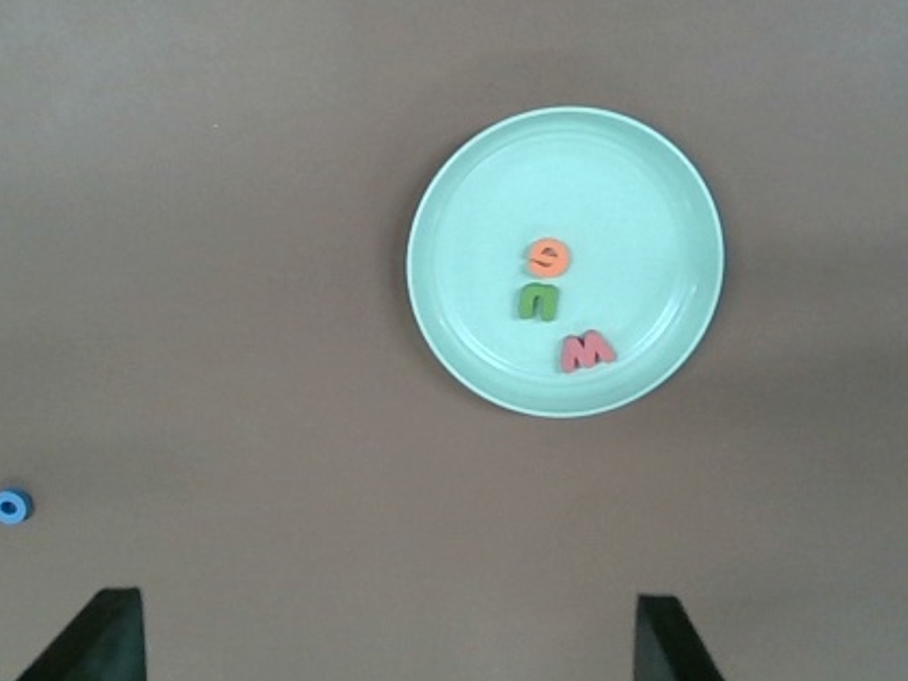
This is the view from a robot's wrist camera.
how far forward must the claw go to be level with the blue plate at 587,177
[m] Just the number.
0.378

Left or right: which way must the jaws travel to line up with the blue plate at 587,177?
right

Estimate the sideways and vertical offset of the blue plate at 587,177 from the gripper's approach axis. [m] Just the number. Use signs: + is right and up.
0.100, 0.100

